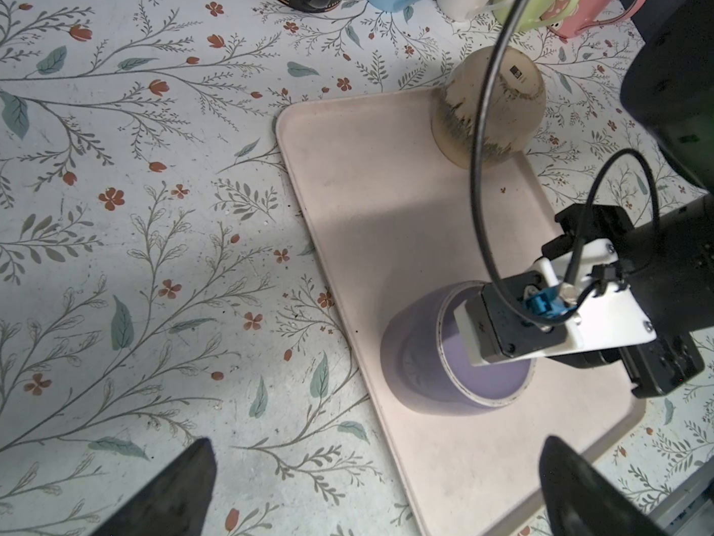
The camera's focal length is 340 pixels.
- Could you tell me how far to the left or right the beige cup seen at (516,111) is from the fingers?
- Lining my fingers up with the beige cup seen at (516,111) takes a sideways move of 12.6 cm to the right.
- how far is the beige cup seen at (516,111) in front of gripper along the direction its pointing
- The forward offset of the beige cup seen at (516,111) from the gripper's fingertips along the gripper's axis is 26.8 cm.
